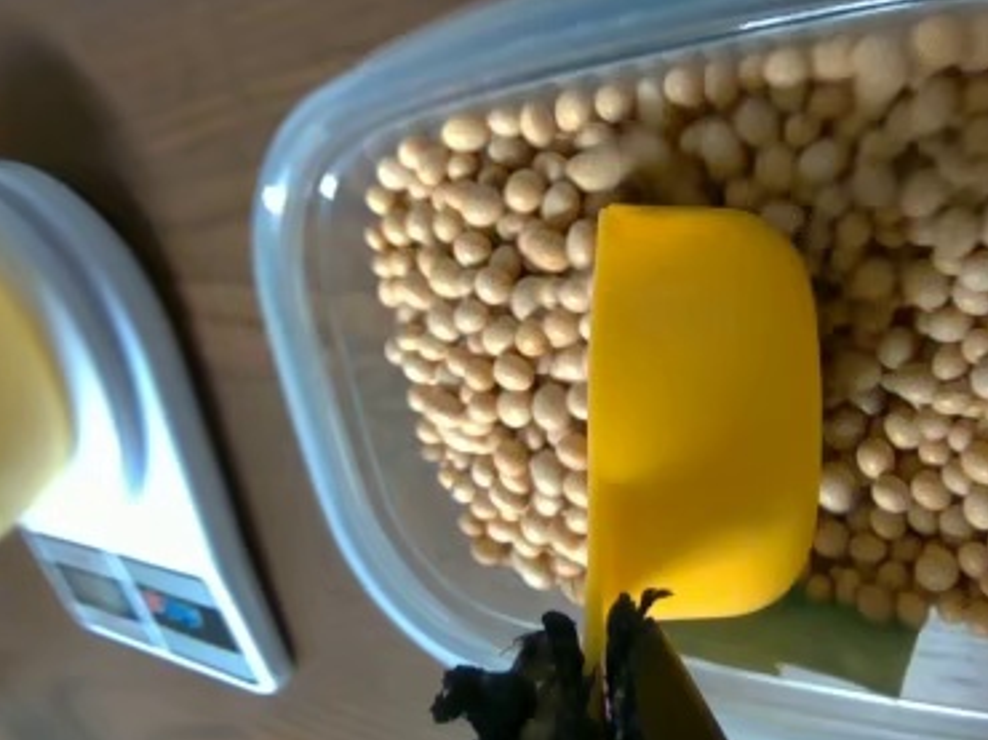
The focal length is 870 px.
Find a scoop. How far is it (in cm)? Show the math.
Pixel: (703, 337)
Endpoints: (591, 427), (818, 430)
Size in pixels = sqrt((818 - 591)^2 + (430 - 427)^2) = 227 px
Actual size: about 3.2 cm
Distance from the camera = focal length * actual size / size in pixels = 870 * 3.2 / 227 = 12.3 cm
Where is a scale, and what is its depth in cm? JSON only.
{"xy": [129, 524], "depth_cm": 34.6}
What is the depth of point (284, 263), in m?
0.16
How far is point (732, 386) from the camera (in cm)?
11.6
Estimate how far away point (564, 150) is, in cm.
14.6
